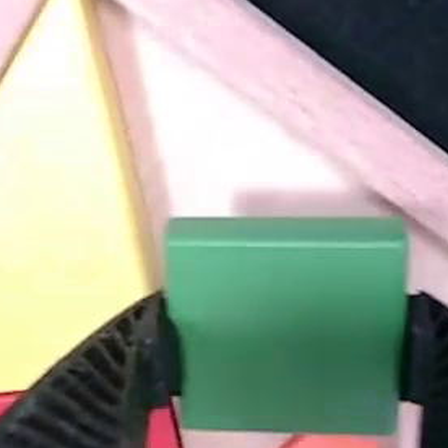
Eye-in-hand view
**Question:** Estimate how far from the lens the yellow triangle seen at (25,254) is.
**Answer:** Approximately 5.1 inches

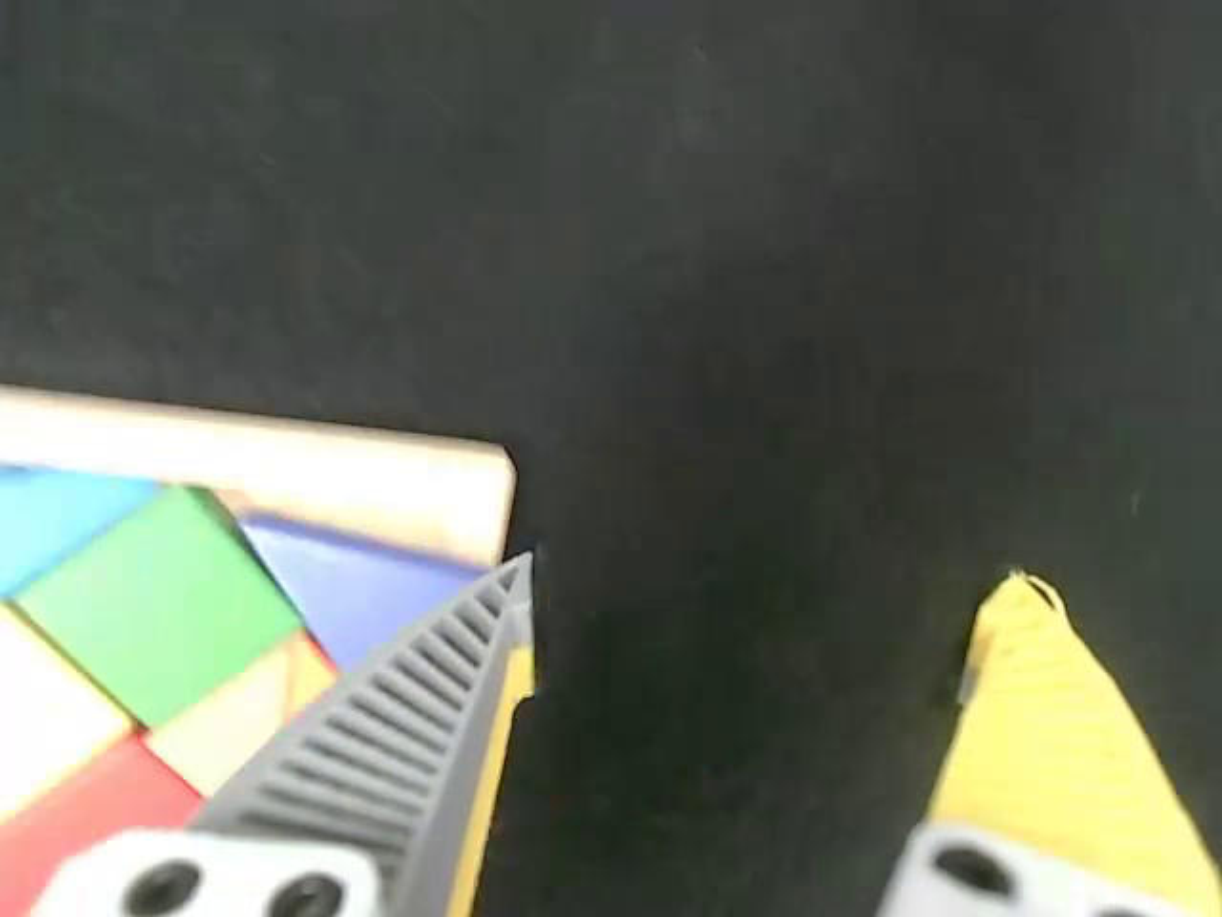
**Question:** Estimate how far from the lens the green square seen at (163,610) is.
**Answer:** Approximately 5.9 inches

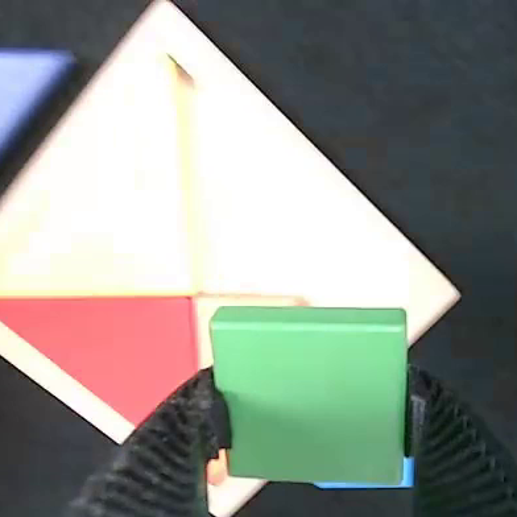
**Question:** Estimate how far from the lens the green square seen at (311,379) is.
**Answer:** Approximately 4.6 inches

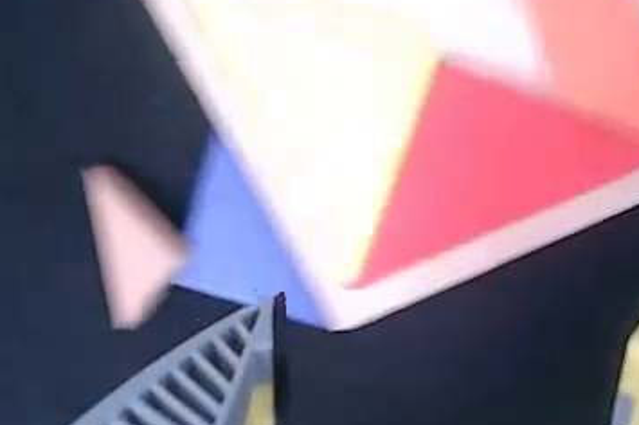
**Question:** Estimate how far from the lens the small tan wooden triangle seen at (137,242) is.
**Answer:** Approximately 8.9 inches

